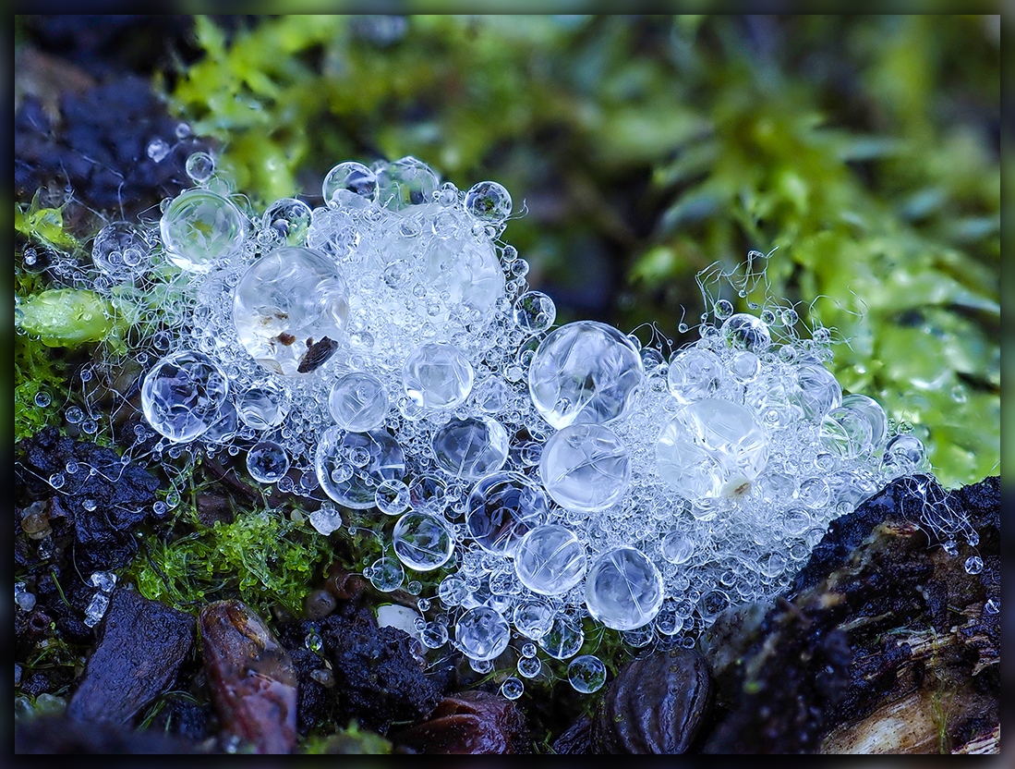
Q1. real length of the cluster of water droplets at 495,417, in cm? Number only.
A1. 4.1

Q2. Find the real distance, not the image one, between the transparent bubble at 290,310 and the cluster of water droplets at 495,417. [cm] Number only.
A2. 1.3

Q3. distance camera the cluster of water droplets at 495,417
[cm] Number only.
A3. 6.0

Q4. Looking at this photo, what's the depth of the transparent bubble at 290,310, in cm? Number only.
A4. 5.4

